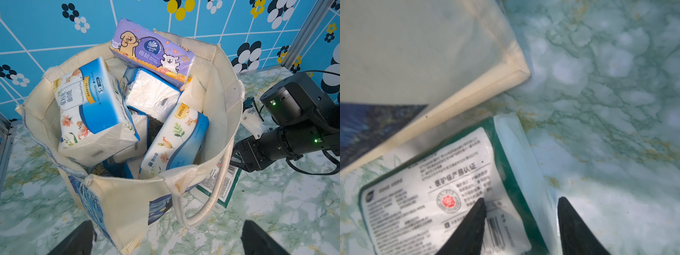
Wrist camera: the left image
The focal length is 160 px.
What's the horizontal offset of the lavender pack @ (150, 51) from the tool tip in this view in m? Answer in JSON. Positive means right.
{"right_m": -0.02}
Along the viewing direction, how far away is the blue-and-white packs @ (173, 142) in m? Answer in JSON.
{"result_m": 0.25}
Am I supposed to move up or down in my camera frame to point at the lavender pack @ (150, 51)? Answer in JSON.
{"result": "up"}
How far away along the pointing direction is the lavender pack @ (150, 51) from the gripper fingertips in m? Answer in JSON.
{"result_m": 0.24}
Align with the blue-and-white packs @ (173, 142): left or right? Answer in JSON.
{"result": "right"}
